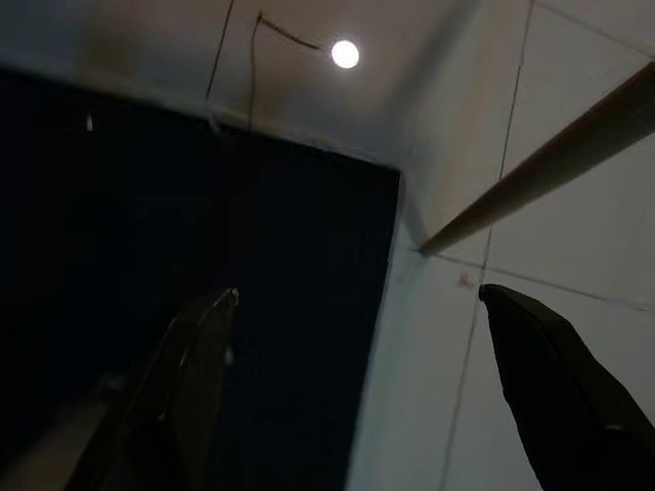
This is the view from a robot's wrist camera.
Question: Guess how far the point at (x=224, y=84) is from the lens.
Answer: ~68.9 cm

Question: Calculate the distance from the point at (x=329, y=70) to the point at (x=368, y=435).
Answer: ~64.7 cm

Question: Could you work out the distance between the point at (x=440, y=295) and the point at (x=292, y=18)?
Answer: ~56.0 cm

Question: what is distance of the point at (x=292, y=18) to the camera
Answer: ~72.1 cm

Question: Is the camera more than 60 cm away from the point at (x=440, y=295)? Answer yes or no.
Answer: yes

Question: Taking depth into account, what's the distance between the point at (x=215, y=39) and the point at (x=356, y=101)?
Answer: ~26.2 cm

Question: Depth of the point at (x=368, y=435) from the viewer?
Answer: ~71.6 cm

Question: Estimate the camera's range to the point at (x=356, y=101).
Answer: ~74.4 cm

